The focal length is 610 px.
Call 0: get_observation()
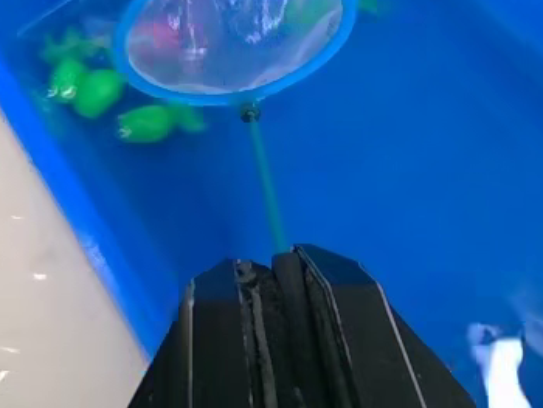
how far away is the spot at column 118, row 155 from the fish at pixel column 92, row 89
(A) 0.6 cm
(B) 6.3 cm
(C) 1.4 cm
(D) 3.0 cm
D
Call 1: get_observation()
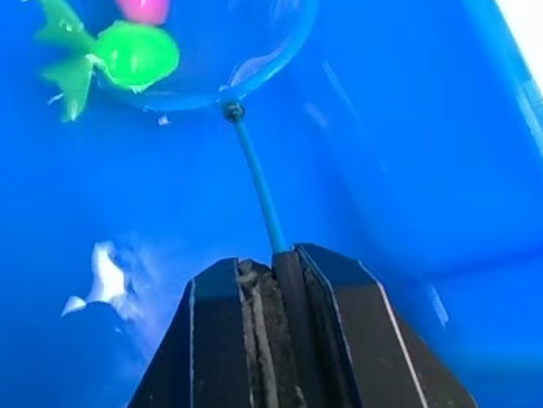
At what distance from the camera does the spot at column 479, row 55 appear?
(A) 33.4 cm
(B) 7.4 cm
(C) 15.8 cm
C
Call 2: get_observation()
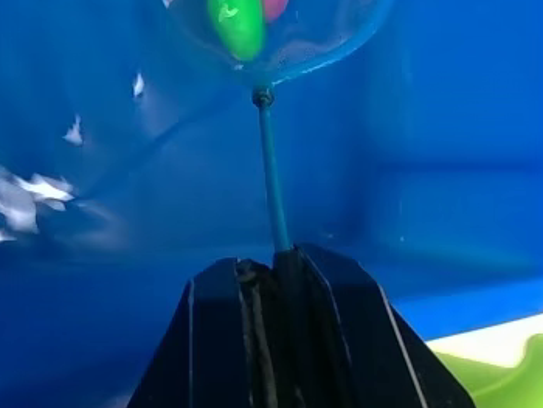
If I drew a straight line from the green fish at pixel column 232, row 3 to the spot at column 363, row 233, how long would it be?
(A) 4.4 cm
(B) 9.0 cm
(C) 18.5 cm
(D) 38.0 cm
B
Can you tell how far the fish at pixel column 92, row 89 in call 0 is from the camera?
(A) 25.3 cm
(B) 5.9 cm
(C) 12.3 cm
A
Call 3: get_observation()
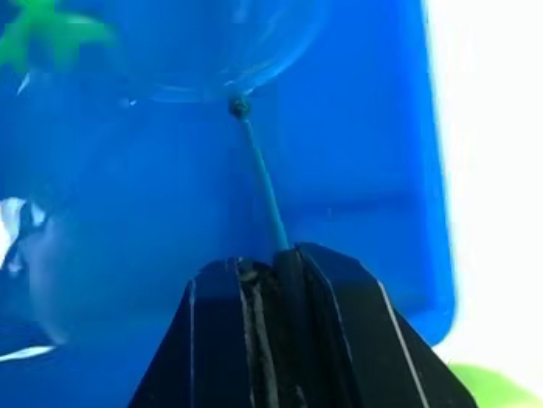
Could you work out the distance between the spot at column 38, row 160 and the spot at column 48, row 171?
0.4 cm.
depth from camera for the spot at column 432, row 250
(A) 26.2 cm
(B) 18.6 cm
B
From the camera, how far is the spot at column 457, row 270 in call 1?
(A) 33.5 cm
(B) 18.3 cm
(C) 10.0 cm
B
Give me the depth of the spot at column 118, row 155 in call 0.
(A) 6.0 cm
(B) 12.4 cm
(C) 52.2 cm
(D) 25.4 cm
D
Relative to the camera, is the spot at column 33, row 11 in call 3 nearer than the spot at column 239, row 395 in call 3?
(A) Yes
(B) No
B
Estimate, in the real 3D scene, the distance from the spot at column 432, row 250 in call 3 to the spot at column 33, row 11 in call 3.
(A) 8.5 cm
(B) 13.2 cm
B
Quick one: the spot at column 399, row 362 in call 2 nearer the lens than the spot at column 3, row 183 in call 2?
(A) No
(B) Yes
B
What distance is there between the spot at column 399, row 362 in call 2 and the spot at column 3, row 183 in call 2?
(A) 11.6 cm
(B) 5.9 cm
A
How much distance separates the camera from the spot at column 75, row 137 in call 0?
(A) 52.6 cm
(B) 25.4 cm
B
